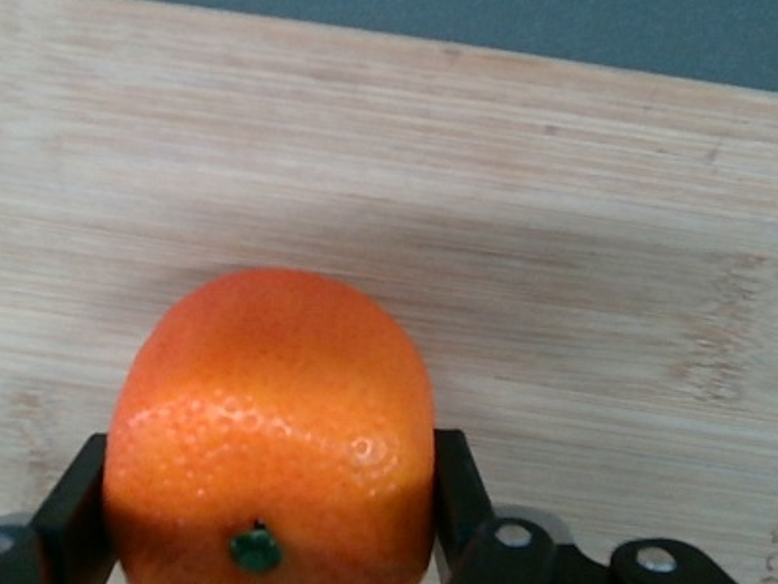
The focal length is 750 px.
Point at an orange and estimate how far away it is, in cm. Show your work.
Pixel: (270, 456)
Opposite edges: (107, 462), (431, 462)
Apparent size = 431 - 107 = 324 px
True size ≈ 5.7 cm
Distance from the camera = focal length · true size / apparent size = 750 · 5.7 / 324 = 13.2 cm
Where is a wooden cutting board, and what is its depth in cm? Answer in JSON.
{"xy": [662, 284], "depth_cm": 16.8}
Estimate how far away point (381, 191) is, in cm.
16.7
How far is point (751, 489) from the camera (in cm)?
17.8
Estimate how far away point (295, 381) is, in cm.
12.7
